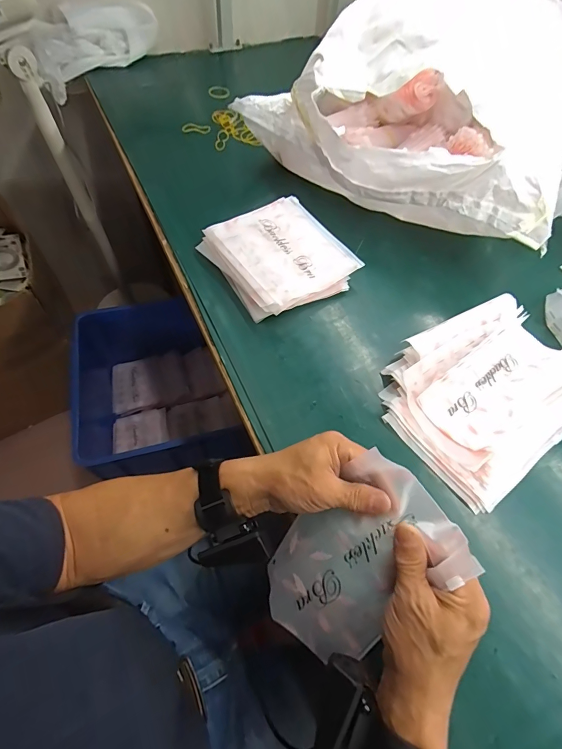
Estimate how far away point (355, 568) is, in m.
0.301
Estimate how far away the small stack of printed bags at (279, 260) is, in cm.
57.8
